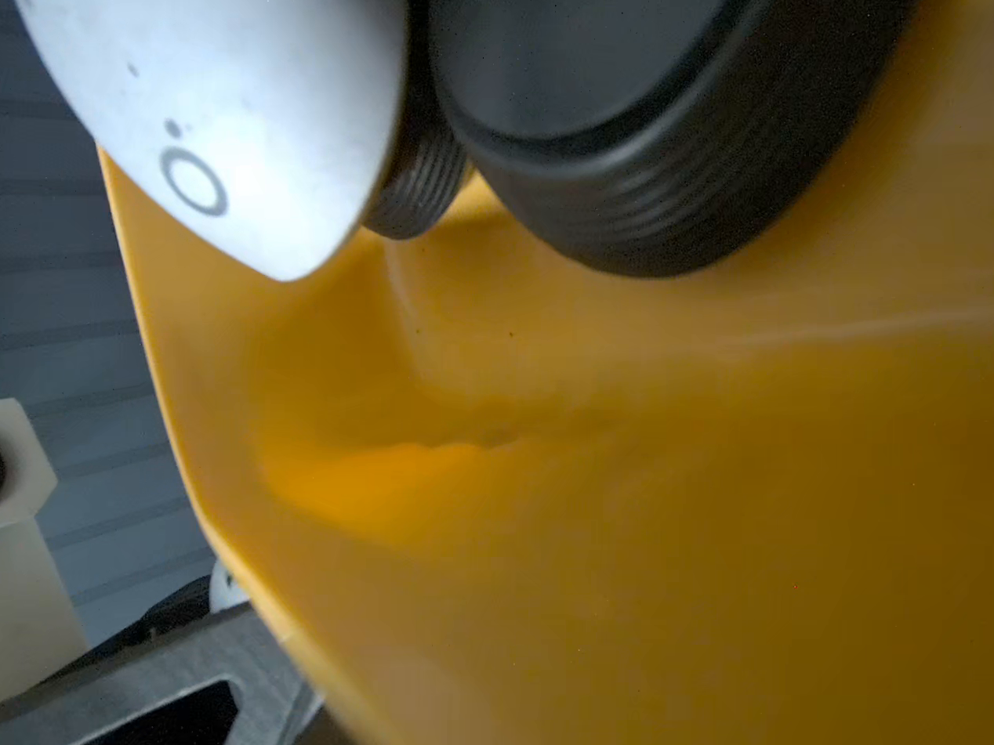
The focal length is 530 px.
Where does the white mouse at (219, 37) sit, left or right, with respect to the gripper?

Left.

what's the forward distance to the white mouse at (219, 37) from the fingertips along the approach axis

9 millimeters.

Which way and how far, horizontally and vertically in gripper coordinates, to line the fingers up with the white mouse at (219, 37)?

Left by 35 millimeters / up by 94 millimeters.

